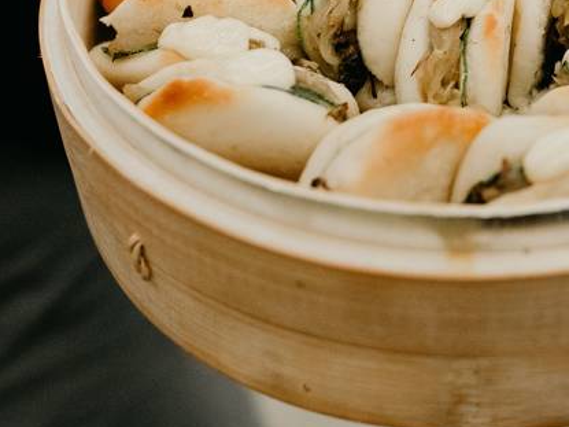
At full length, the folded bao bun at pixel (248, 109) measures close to 8 cm.
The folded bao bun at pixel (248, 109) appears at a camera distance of 62 cm.
